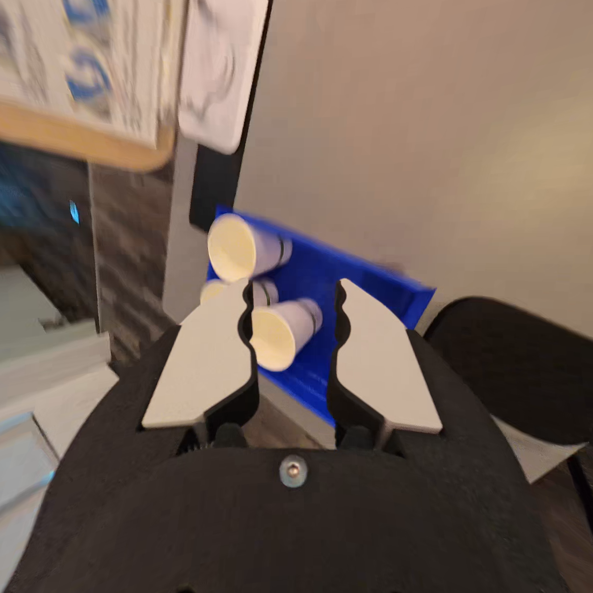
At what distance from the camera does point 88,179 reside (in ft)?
7.344

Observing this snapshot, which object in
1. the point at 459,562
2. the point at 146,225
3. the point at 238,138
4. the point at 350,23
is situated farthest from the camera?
the point at 146,225

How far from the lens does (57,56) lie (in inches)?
9.70

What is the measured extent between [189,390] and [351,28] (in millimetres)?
434

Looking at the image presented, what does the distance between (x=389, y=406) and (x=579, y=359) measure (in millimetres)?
320

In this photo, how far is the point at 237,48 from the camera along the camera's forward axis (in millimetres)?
382

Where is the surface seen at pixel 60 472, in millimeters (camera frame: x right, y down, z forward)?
(-49, 36, 52)

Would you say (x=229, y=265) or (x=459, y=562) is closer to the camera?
(x=459, y=562)

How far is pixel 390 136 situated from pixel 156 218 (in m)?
1.931

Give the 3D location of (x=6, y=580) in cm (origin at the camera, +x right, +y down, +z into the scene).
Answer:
(-180.8, 177.2, 155.2)

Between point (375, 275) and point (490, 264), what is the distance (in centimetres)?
13.0

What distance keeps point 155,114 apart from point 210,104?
0.173 meters

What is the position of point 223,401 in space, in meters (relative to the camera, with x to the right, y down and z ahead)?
(-0.019, 0.028, 0.066)

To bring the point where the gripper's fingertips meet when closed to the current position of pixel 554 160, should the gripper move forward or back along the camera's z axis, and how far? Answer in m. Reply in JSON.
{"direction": "forward", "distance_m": 0.095}

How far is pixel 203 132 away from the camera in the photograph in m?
0.455

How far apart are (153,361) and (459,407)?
0.292ft

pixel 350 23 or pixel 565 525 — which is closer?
pixel 350 23

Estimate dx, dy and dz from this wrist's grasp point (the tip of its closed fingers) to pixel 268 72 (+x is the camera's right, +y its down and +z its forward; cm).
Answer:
(-4.1, -32.5, 22.5)

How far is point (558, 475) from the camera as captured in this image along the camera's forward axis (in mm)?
907

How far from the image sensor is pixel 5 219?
402.0 cm

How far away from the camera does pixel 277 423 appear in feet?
5.362

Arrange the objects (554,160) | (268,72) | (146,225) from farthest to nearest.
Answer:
(146,225)
(268,72)
(554,160)

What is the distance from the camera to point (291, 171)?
386 millimetres

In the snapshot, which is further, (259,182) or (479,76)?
(259,182)

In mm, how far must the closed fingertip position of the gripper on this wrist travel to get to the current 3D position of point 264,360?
234

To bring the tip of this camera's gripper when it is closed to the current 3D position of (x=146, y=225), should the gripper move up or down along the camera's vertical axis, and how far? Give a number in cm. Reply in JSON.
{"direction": "up", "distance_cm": 53.4}

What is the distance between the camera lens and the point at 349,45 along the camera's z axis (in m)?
0.308
